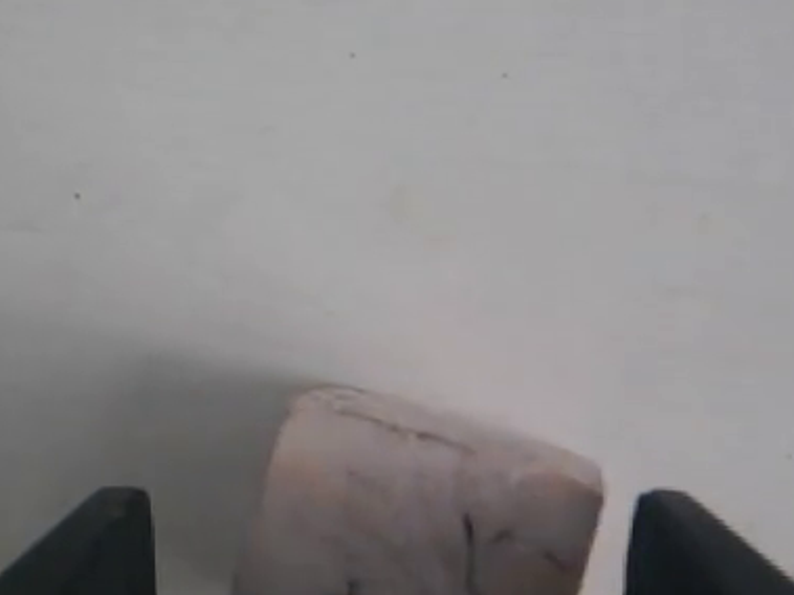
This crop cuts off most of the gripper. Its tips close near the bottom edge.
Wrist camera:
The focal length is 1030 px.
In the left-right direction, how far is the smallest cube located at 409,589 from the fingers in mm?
right by 1 millimetre
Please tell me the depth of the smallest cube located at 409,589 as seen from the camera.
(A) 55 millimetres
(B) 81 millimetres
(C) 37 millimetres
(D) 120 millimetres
D
